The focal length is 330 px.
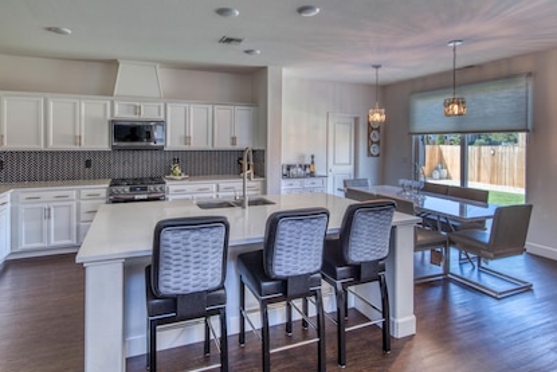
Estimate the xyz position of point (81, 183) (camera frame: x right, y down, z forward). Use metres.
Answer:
(-2.64, -0.04, 4.13)

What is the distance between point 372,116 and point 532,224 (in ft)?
8.11

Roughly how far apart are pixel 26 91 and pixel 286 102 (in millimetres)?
4043

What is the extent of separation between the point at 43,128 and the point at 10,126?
0.38 meters

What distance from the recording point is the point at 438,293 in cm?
353

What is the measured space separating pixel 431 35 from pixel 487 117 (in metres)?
2.10

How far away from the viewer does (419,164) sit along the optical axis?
6.39m

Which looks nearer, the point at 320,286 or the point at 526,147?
the point at 320,286

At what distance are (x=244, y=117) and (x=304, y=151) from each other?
145 centimetres

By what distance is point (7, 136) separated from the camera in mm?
3838

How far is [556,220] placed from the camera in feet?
15.0

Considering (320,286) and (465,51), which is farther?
(465,51)

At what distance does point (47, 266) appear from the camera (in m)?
3.65

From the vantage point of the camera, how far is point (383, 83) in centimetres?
661

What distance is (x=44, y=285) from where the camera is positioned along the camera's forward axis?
3177 mm

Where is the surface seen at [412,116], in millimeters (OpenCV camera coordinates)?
(2379, -1305, 6216)

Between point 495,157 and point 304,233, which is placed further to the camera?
point 495,157

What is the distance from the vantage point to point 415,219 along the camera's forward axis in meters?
2.65

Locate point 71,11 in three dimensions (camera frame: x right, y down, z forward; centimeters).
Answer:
(-183, -154, 257)

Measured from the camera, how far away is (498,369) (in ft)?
7.92

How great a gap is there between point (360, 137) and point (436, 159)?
4.50 feet

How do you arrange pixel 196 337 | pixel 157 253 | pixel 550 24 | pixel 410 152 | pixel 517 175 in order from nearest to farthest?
1. pixel 157 253
2. pixel 196 337
3. pixel 550 24
4. pixel 517 175
5. pixel 410 152

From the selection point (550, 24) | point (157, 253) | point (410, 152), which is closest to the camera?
point (157, 253)
